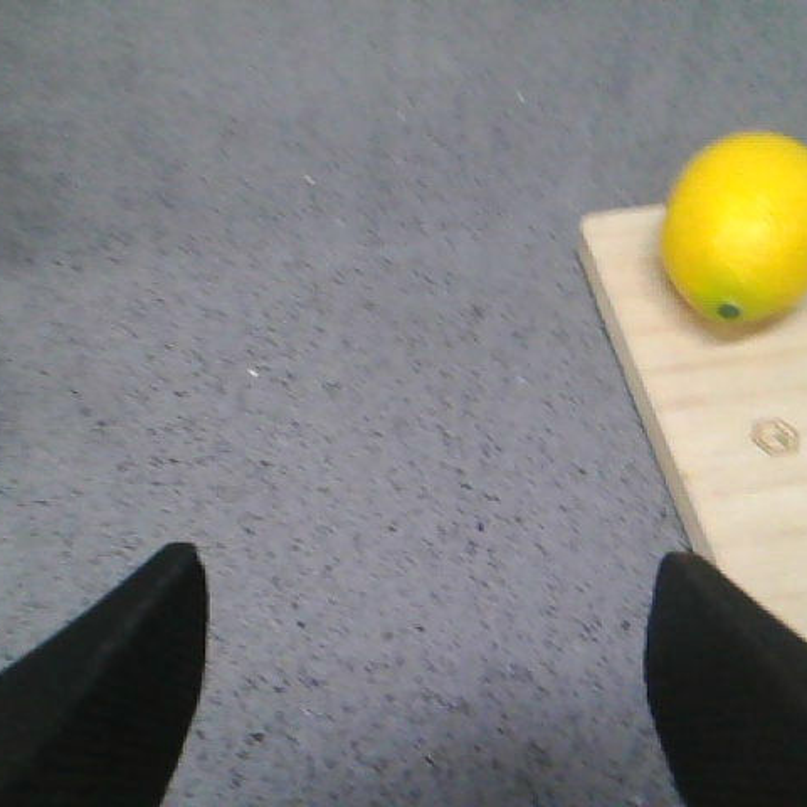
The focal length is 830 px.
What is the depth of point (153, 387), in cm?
35.4
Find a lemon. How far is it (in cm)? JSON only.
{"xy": [748, 226], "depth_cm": 30.7}
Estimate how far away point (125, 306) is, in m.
0.38
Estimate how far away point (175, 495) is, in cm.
32.2
